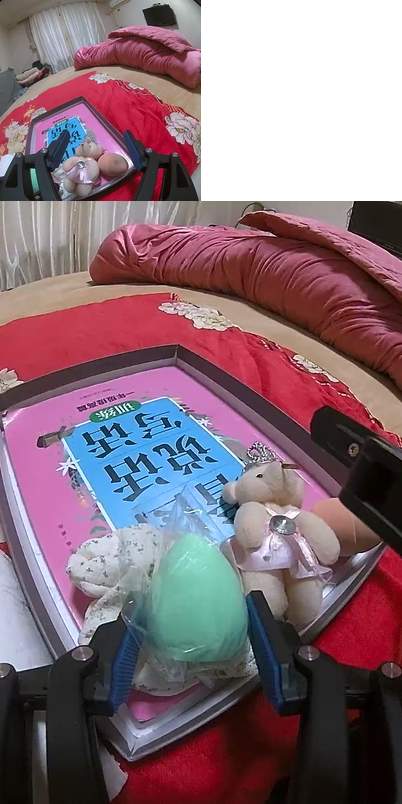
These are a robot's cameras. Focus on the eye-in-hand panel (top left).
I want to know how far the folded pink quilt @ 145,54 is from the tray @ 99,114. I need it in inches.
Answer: approximately 17.5 in
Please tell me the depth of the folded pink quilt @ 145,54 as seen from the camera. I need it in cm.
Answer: approximately 45.0 cm
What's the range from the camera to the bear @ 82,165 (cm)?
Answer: approximately 12.6 cm
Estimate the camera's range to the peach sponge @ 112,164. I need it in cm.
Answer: approximately 11.1 cm
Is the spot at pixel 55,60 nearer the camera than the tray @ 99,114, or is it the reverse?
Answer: the tray @ 99,114
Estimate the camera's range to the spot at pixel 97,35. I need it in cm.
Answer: approximately 258.3 cm
